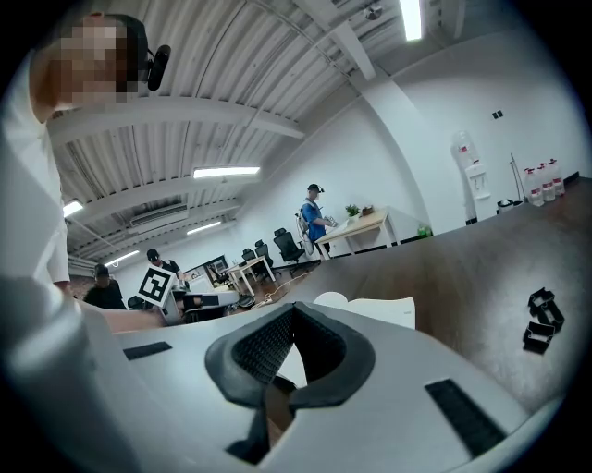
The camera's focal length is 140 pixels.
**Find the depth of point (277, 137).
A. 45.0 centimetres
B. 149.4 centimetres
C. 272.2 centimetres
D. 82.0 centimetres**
C

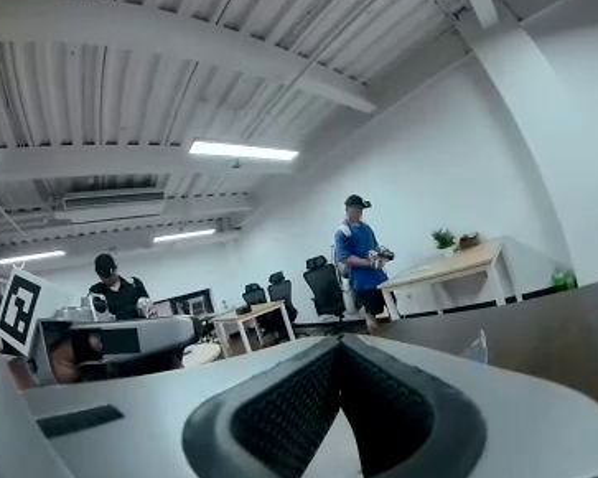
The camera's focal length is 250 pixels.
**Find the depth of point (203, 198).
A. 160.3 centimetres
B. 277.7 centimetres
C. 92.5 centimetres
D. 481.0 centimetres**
D

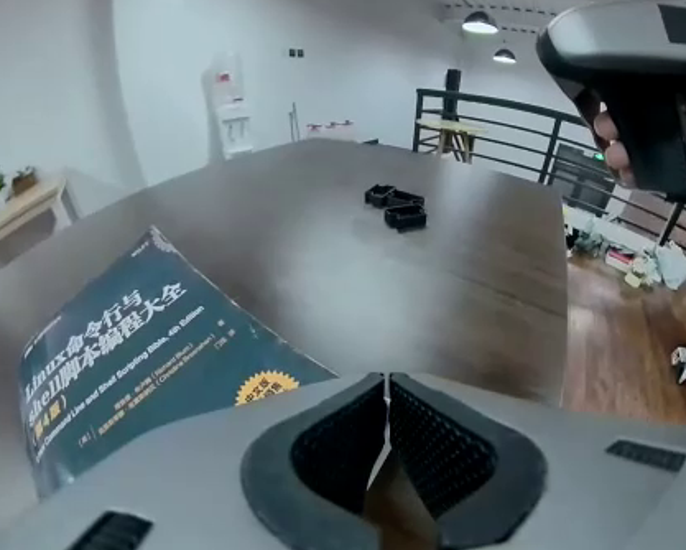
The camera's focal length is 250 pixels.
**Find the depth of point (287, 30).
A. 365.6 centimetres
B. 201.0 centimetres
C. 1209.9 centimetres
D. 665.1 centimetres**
B

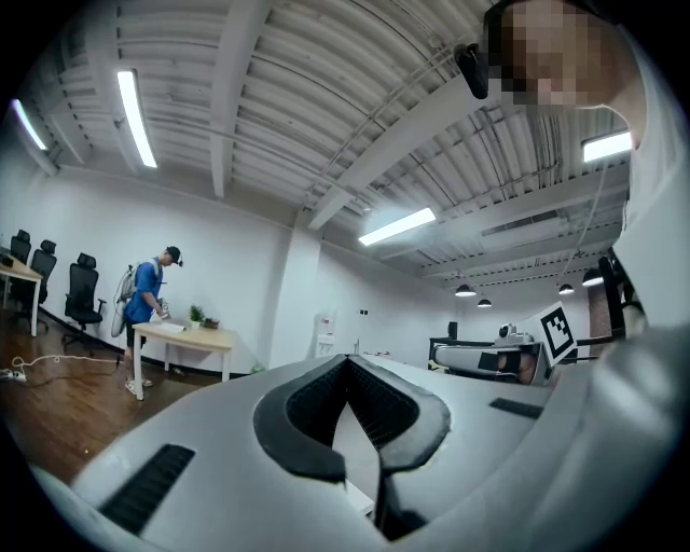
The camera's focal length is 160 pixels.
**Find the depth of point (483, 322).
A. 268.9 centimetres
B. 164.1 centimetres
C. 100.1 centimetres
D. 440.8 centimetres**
D

